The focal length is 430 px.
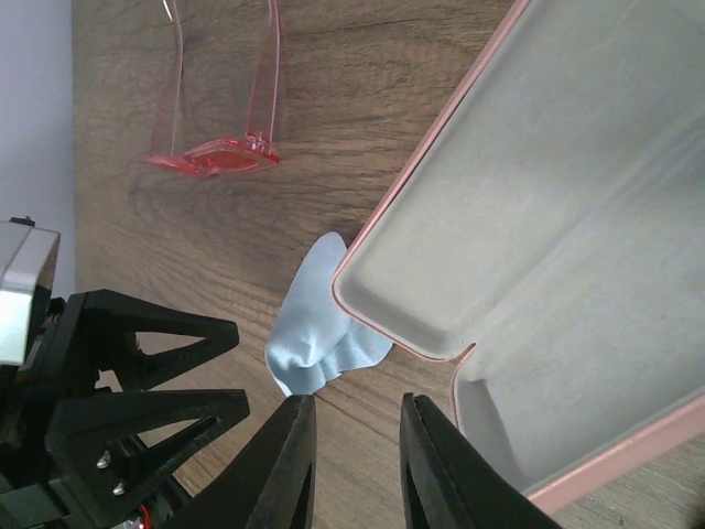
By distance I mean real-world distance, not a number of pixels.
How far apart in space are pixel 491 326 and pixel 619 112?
0.308 ft

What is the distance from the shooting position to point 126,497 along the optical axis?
187 millimetres

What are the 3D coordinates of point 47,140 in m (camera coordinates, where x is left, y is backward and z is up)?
(0.440, -0.619, 0.180)

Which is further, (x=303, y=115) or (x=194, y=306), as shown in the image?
(x=194, y=306)

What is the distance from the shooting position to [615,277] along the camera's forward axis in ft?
0.499

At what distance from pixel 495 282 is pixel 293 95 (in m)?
0.178

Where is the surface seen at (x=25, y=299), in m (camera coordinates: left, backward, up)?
(0.117, -0.153, -0.013)

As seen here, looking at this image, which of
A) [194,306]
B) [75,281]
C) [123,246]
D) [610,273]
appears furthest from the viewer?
[75,281]

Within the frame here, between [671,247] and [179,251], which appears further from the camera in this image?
[179,251]

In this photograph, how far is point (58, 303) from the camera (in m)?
0.222

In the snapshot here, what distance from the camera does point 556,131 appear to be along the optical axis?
154 mm

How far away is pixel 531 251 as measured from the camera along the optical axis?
6.98 inches

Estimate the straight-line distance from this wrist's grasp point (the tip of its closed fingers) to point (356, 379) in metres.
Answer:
0.165

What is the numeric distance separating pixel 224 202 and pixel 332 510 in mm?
237

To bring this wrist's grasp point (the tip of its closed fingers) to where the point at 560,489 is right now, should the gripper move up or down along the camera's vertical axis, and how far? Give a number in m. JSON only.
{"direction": "down", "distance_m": 0.034}

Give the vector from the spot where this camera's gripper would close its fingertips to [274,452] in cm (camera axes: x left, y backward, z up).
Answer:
(1.3, 2.8, 0.5)

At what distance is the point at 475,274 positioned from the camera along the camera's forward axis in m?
0.188

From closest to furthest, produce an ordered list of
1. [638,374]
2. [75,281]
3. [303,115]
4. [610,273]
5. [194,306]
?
[638,374], [610,273], [303,115], [194,306], [75,281]

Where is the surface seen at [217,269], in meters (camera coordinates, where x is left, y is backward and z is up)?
(0.110, -0.355, -0.004)

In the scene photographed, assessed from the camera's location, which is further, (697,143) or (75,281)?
(75,281)

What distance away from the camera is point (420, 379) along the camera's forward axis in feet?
0.738

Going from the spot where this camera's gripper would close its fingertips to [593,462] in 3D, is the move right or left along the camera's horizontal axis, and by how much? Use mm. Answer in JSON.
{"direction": "right", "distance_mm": 68}

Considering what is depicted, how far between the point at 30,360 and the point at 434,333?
181mm

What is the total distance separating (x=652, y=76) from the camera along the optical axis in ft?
0.459

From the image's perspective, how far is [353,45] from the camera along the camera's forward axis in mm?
240

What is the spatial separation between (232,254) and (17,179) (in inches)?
18.76

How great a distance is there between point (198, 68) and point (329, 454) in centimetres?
31.7
